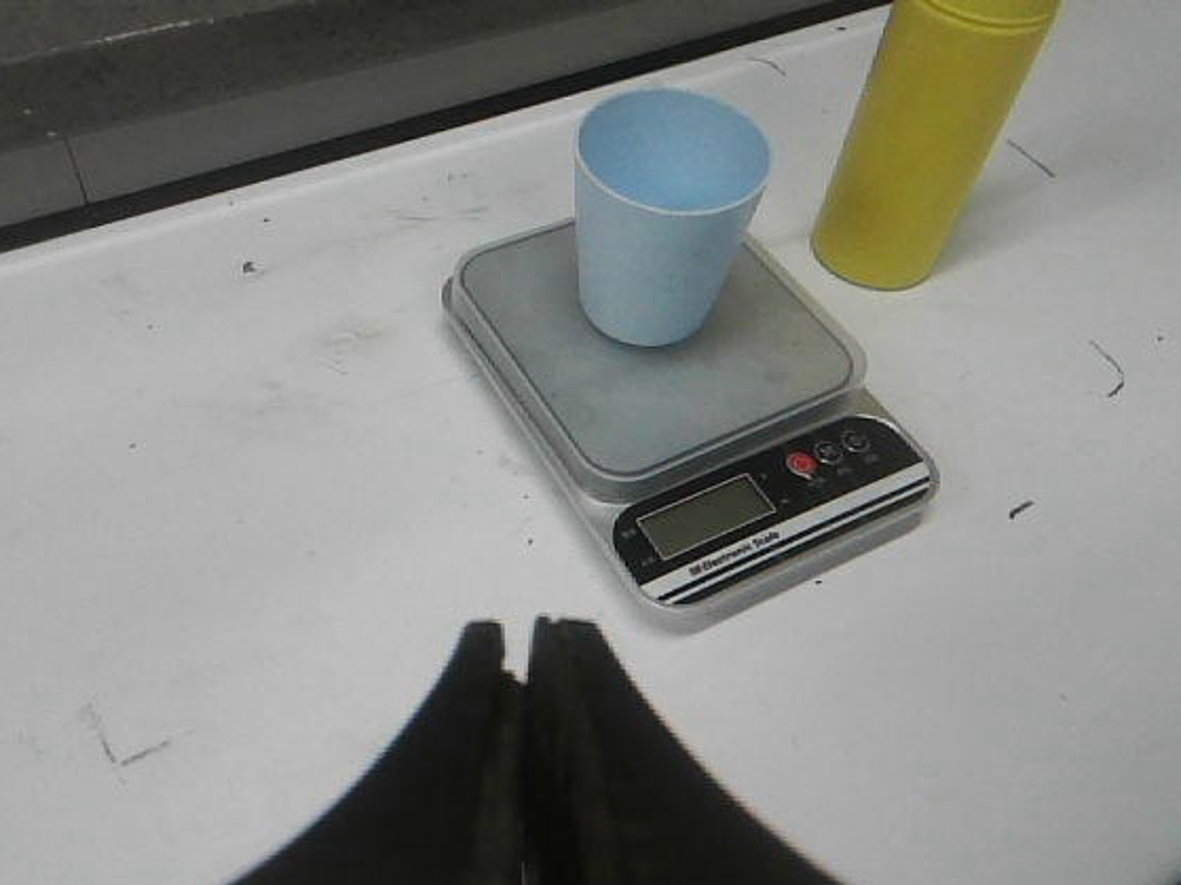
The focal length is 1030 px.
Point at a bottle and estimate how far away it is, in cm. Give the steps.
Position in the image: (953, 58)
Edge pixels: (863, 96), (985, 155)
Span in the image = √((985 - 863)² + (155 - 96)²) = 136 px
Actual span ≈ 6.0 cm
Depth = focal length · actual span / span in the image = 1030 · 6.0 / 136 = 45.4 cm
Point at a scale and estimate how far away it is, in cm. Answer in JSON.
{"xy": [729, 459], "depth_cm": 42.7}
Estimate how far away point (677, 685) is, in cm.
38.8
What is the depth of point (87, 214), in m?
0.529
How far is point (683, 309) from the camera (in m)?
0.423
